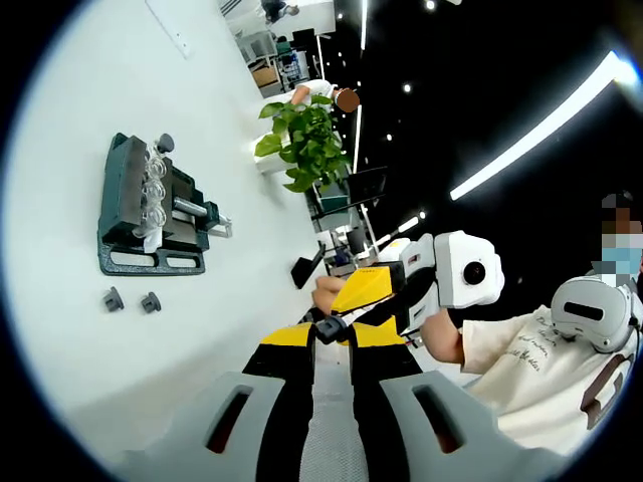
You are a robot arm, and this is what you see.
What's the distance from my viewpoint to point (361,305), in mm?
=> ~131 mm.
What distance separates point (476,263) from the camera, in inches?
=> ~6.5 in.
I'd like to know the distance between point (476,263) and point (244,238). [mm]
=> ~409 mm.
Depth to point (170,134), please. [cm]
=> ~21.3 cm.
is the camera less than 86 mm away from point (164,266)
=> No.
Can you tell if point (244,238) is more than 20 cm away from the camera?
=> Yes.
